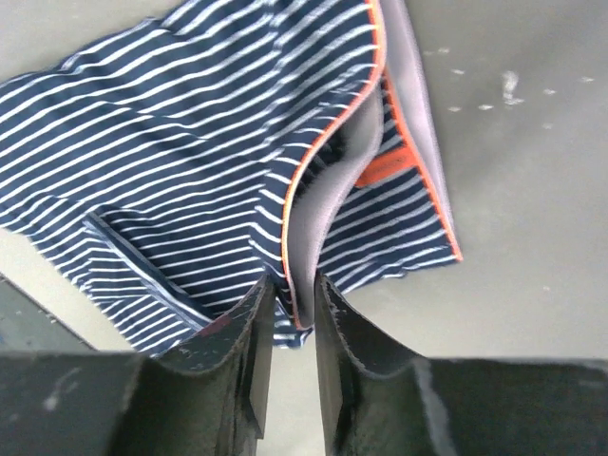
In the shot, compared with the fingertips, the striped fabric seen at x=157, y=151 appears higher.
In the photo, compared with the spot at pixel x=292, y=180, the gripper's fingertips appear lower.
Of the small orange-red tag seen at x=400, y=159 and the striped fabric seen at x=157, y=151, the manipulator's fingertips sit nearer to the small orange-red tag.
